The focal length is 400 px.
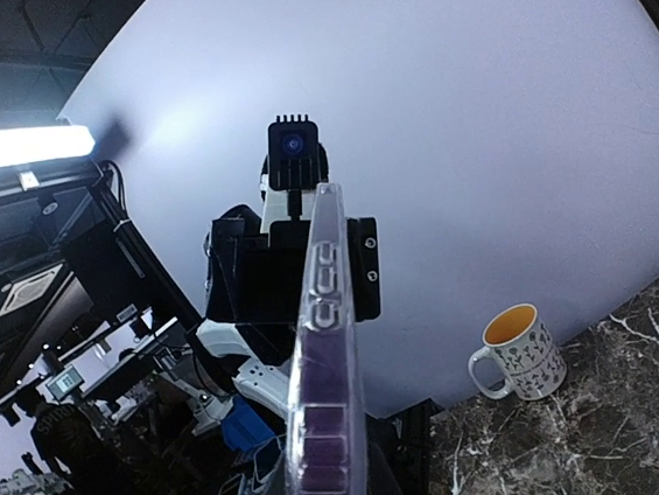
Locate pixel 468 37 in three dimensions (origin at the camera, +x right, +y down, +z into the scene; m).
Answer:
(0.208, -0.316, 0.522)

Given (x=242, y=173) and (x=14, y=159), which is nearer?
(x=14, y=159)

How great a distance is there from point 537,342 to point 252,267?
0.40 m

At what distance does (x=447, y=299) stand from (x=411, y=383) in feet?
0.58

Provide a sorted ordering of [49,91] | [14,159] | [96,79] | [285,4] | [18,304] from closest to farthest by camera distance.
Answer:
[14,159]
[285,4]
[96,79]
[49,91]
[18,304]

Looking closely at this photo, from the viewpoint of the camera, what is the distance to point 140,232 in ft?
2.39

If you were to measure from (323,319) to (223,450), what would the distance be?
12.369ft

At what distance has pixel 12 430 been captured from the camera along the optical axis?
2168mm

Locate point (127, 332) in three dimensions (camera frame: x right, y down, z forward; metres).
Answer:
(-2.104, 0.871, 3.741)

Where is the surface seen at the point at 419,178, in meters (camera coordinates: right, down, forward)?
(0.137, -0.106, 0.596)

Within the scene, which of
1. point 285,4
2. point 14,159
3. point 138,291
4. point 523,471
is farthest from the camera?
point 138,291

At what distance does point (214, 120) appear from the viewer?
0.64 metres

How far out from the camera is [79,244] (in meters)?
0.79

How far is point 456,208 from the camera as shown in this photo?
0.59 m

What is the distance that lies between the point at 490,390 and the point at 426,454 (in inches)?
5.56

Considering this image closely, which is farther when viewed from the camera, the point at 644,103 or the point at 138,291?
the point at 138,291

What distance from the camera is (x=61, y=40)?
90.72 inches

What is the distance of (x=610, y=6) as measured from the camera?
451 millimetres

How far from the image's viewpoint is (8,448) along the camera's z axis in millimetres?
2028

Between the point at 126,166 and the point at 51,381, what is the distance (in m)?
3.03

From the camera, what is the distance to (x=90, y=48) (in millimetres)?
2616

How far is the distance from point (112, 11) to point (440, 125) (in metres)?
3.16
